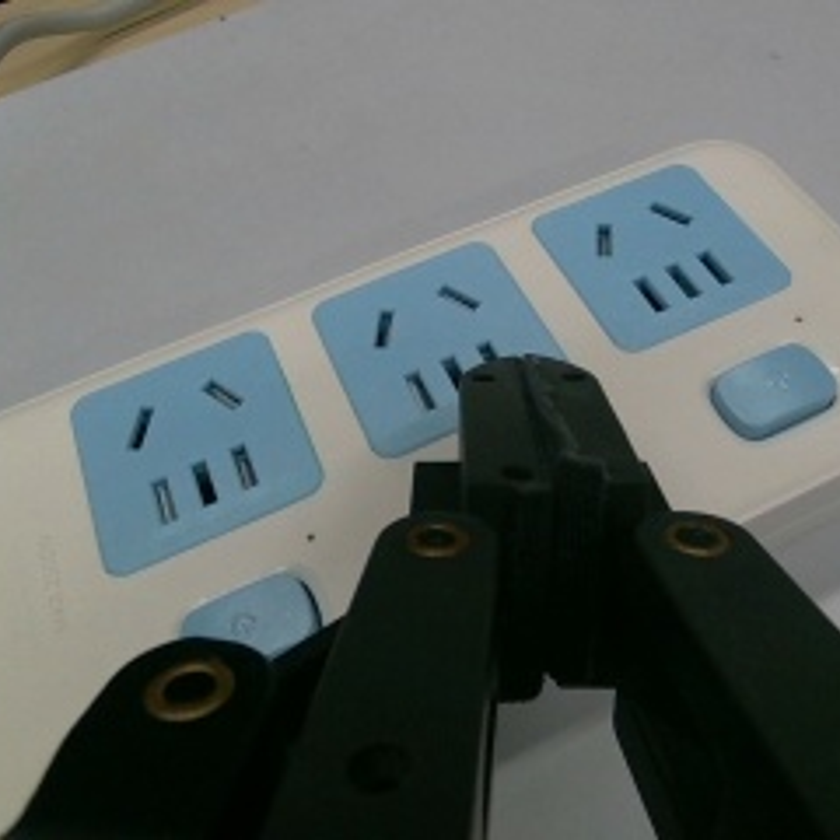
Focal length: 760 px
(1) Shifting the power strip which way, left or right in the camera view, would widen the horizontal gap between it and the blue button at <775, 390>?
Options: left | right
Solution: left
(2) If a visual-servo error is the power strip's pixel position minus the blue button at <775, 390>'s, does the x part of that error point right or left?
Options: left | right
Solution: left
